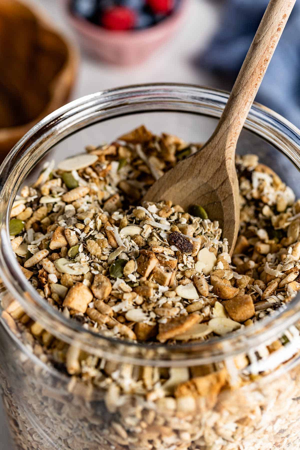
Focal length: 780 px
> Is the raspberry at (118, 18) small enough across to fit a 0.04 meters opening? True or false?
True.
> How long is the sliced almond at (77, 162) from one end to the other? A rough figure will do.
0.02 meters.
> Depth to the sliced almond at (77, 162), please. A rough figure will do.
0.35 meters.
> What's the range from the camera to the raspberry at (118, 18)? A rough figure will do.
0.55 meters.
